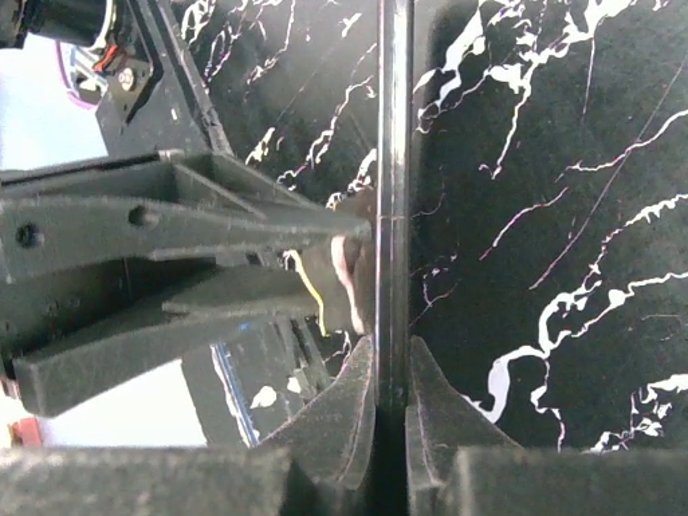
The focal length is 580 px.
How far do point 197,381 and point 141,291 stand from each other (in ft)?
0.793

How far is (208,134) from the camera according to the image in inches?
17.67

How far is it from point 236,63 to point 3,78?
0.515m

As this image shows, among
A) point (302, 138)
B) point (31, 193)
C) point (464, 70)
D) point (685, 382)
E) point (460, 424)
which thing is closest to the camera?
point (460, 424)

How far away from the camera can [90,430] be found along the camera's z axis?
603 millimetres

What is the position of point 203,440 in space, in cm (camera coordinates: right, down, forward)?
(-10.6, 13.9, 45.1)

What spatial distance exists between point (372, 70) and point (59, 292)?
0.660 ft

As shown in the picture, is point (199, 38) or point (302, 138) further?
point (199, 38)

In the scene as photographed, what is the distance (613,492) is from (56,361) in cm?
19.4

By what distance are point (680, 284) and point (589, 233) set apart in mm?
42

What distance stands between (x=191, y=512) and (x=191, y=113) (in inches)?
18.17

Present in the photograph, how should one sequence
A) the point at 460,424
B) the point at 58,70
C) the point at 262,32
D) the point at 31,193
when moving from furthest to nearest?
the point at 58,70 → the point at 262,32 → the point at 31,193 → the point at 460,424

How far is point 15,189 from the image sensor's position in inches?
7.42

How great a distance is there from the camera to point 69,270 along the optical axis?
0.206 metres

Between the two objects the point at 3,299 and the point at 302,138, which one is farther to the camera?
the point at 302,138

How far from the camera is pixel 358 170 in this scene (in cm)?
33.4

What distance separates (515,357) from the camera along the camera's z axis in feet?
0.865

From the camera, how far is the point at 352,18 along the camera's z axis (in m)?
0.336

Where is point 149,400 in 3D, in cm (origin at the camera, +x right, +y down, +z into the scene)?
(-16.5, 12.2, 51.1)

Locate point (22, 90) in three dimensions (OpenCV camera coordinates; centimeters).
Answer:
(-37.9, -19.8, 72.8)

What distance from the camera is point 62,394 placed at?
0.196 m

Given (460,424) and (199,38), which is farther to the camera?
(199,38)

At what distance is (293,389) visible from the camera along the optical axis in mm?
381
